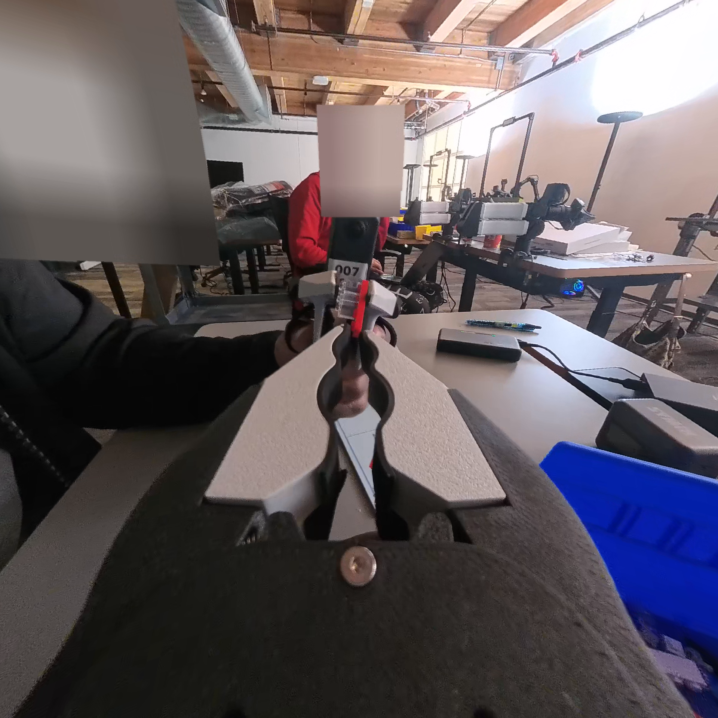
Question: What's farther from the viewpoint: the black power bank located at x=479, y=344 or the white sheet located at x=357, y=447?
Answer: That would be the black power bank.

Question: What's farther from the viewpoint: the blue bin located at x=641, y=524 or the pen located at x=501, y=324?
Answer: That would be the pen.

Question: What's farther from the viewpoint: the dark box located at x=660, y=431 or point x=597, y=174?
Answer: That would be point x=597, y=174.

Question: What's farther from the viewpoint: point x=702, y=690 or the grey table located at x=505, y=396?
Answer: That would be the grey table located at x=505, y=396.

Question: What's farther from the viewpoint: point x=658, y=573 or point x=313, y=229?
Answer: That would be point x=313, y=229.

